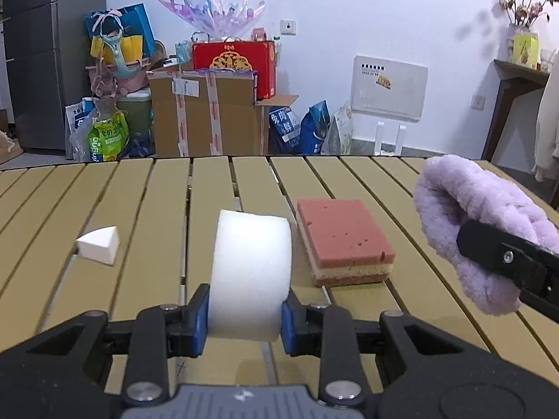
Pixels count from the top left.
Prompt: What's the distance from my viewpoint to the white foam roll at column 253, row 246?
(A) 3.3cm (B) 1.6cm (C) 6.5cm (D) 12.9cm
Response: D

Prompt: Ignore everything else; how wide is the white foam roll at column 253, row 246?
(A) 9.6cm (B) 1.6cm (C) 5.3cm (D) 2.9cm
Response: D

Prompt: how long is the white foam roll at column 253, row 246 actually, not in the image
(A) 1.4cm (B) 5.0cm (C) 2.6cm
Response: B

